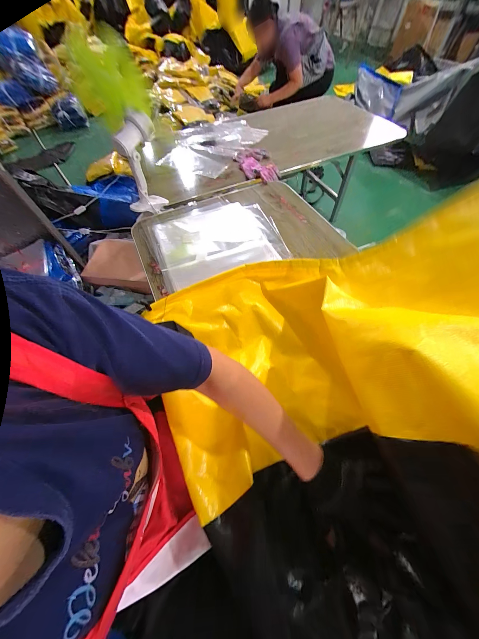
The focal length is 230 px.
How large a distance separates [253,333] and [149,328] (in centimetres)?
30.4

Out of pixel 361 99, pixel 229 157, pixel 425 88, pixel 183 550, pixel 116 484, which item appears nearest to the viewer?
pixel 116 484

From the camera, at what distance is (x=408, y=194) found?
62.26 inches

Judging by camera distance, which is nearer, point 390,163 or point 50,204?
point 50,204

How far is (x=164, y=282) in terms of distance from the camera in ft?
2.108

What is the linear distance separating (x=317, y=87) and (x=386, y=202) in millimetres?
1107

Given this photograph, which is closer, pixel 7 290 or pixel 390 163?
pixel 7 290

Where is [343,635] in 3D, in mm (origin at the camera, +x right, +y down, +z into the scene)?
(127, 384, 278)

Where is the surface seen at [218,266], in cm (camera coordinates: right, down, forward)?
(-6.4, -16.2, 69.8)

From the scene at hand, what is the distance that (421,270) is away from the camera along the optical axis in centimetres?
37.7

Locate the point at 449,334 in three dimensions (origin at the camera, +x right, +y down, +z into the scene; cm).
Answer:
(20.9, 1.5, 22.8)

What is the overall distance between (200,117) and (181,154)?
4.238 feet

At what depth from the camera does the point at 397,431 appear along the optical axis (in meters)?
0.235

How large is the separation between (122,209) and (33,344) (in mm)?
1426

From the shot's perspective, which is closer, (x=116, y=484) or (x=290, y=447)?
(x=116, y=484)

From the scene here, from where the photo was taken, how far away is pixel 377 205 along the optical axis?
166.3cm

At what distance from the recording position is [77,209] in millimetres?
1236

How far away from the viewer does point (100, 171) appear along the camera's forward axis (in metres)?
1.779

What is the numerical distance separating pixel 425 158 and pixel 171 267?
2.042m

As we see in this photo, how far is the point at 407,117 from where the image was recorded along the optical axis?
1.530 meters

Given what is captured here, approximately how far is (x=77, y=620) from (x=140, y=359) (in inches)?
7.88

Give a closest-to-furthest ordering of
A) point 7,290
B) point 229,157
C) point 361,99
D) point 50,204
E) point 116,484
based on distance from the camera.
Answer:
point 7,290 → point 116,484 → point 229,157 → point 50,204 → point 361,99

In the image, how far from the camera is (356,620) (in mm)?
283
